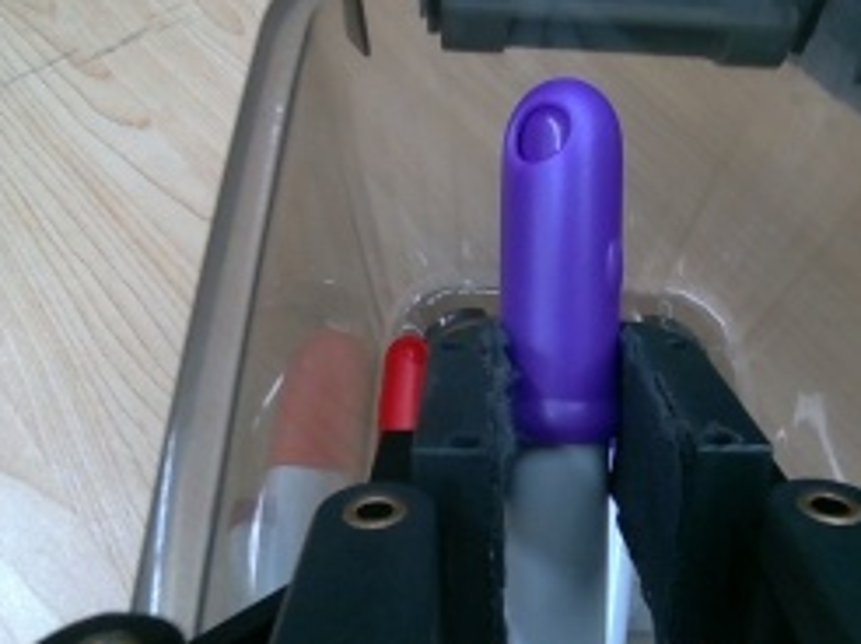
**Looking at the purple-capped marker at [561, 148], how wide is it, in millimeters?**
18 millimetres.

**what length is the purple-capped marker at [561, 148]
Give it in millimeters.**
55 millimetres.

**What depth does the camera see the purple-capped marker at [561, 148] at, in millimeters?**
111 millimetres.

